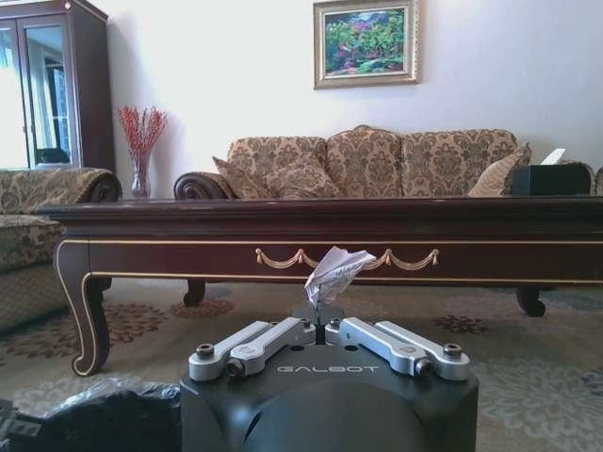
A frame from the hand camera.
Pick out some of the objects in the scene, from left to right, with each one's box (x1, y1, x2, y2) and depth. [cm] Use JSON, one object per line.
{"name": "floral patterned sofa", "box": [0, 169, 122, 331], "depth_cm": 145.5}
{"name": "dark wooden cabinet", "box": [0, 0, 115, 171], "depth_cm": 298.2}
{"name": "patterned cushion", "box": [0, 215, 61, 271], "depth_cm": 135.5}
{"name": "patterned cushion", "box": [0, 169, 114, 214], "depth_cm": 174.8}
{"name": "patterned cushion", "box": [0, 264, 68, 331], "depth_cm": 145.6}
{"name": "dark wooden coffee table", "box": [41, 197, 603, 376], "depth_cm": 85.6}
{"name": "red dried flower", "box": [118, 105, 167, 159], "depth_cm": 306.9}
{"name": "glass vase", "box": [131, 153, 151, 199], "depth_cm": 306.5}
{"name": "floral patterned sofa", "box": [174, 125, 518, 200], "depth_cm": 262.9}
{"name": "patterned cushion", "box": [213, 157, 272, 200], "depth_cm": 231.1}
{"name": "patterned cushion", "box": [228, 137, 326, 182], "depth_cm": 274.4}
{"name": "patterned cushion", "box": [264, 153, 342, 199], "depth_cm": 250.9}
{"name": "framed painting", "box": [314, 0, 419, 89], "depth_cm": 282.9}
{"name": "patterned cushion", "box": [326, 125, 402, 198], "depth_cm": 262.9}
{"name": "patterned cushion", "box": [400, 129, 517, 197], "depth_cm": 249.4}
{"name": "patterned cushion", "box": [467, 144, 531, 198], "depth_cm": 208.7}
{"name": "black tissue box", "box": [512, 164, 591, 196], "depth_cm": 99.1}

